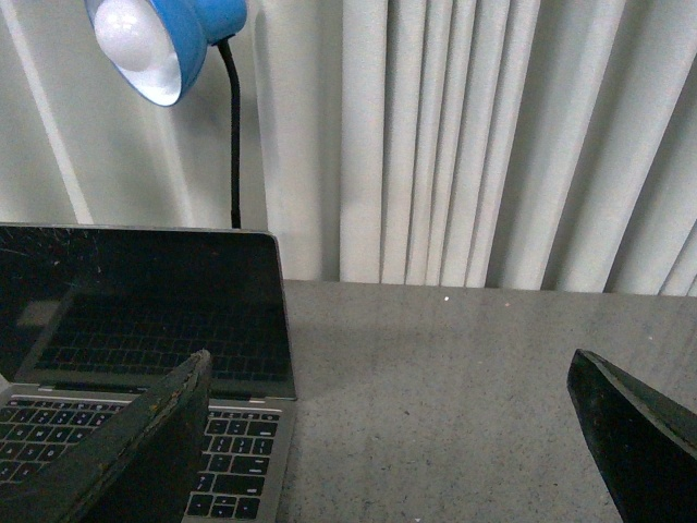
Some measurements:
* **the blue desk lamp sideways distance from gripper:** 168 millimetres to the left
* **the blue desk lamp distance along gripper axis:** 324 millimetres
